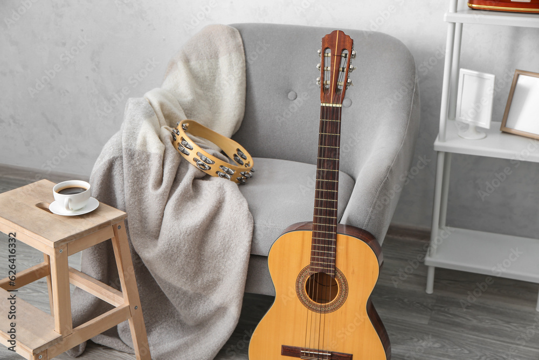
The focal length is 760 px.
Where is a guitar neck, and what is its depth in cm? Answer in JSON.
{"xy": [326, 190], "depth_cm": 199.0}
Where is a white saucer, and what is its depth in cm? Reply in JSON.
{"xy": [66, 213], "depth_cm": 198.6}
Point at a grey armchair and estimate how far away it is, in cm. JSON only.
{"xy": [298, 129], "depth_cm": 261.9}
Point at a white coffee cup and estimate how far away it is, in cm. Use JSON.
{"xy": [72, 194], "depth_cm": 198.8}
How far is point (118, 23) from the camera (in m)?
3.02
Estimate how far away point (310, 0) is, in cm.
274.2
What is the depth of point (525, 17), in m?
2.21
